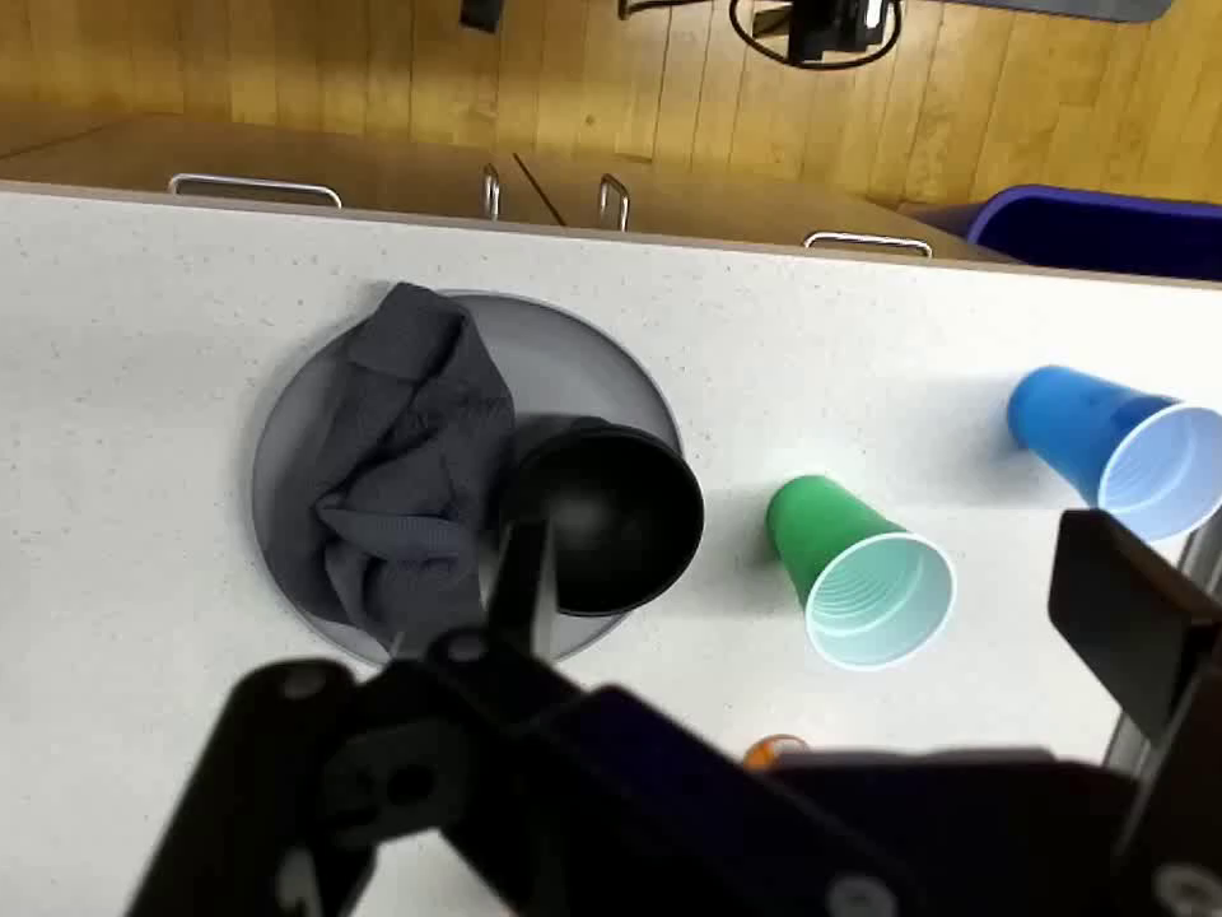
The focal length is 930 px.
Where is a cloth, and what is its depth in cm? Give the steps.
Pixel: (386, 479)
Endpoints: (368, 632), (421, 287)
Size in the image = √((421 - 368)² + (632 - 287)²) = 349 px
Physical size ≈ 20.7 cm
Depth = focal length × physical size / size in the image = 930 × 20.7 / 349 = 55.2 cm
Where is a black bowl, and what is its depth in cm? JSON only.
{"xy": [601, 482], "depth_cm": 56.7}
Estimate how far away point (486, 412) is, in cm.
52.9
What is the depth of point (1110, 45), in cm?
144.5
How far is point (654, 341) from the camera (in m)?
0.569
